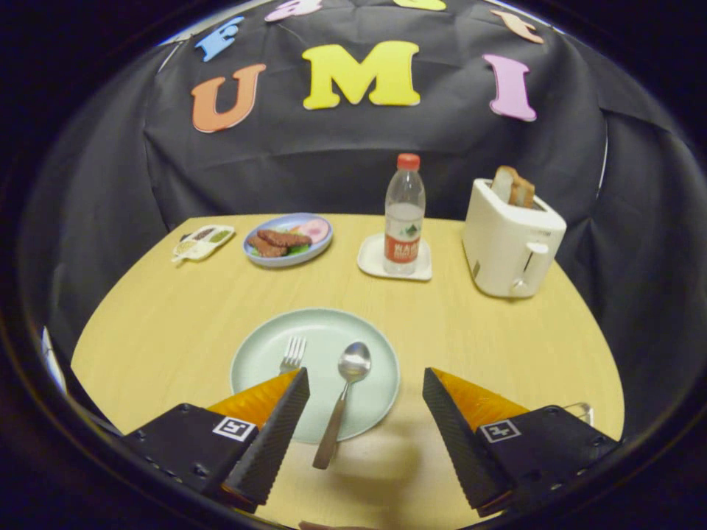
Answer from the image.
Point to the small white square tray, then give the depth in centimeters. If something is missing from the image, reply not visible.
(374, 259), 46.9 cm
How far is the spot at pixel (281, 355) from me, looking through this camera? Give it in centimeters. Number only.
28.7
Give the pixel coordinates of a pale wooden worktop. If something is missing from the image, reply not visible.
(188, 324)
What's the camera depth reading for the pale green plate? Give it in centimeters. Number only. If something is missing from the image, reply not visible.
32.1
